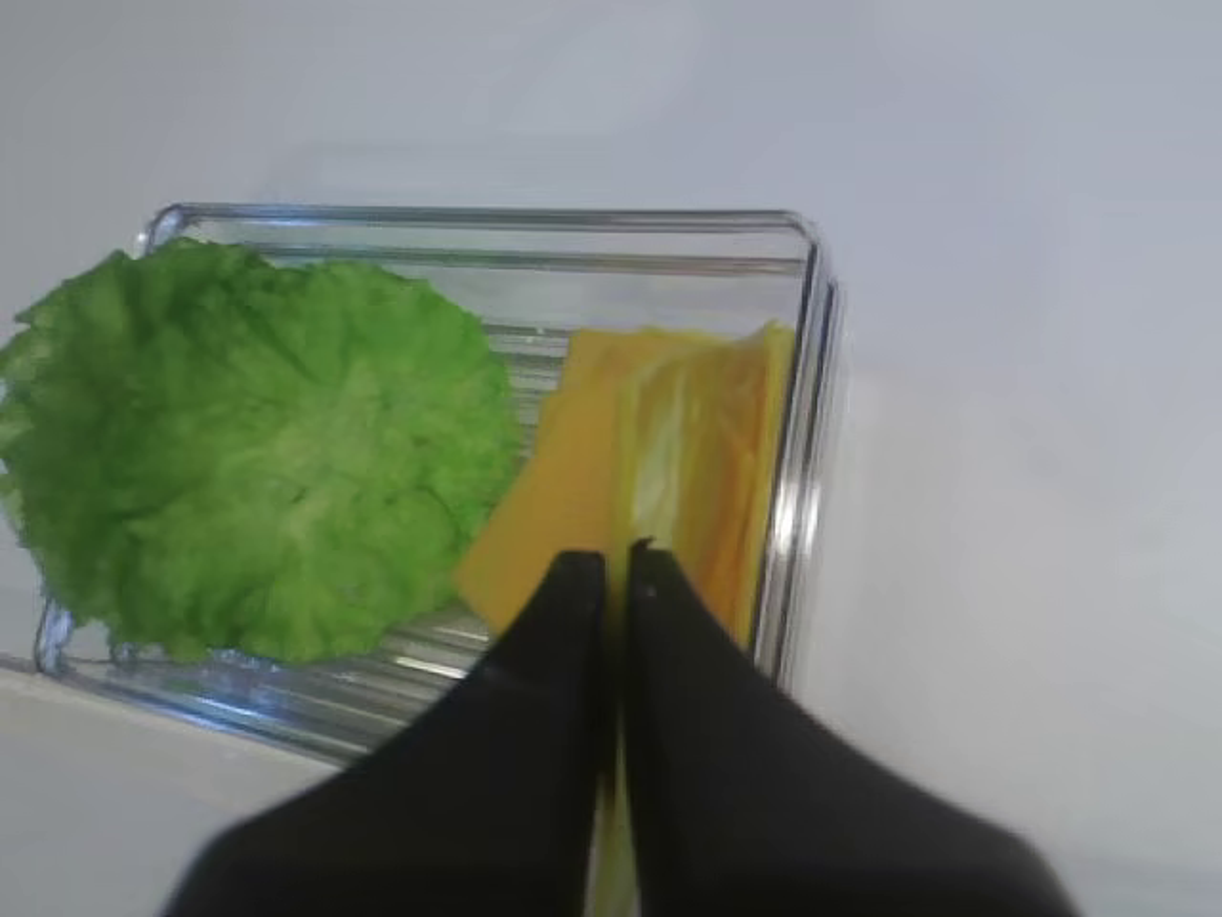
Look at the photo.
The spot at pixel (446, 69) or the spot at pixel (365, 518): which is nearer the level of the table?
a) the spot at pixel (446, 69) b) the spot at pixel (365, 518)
a) the spot at pixel (446, 69)
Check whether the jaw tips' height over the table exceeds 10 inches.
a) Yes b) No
b) No
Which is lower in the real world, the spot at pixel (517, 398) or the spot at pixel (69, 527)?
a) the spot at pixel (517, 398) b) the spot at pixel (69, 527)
a) the spot at pixel (517, 398)
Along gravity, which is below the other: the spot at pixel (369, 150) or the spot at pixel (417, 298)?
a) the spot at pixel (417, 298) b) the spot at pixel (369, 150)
b) the spot at pixel (369, 150)
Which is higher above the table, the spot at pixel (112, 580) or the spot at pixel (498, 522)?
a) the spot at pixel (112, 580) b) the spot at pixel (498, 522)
a) the spot at pixel (112, 580)
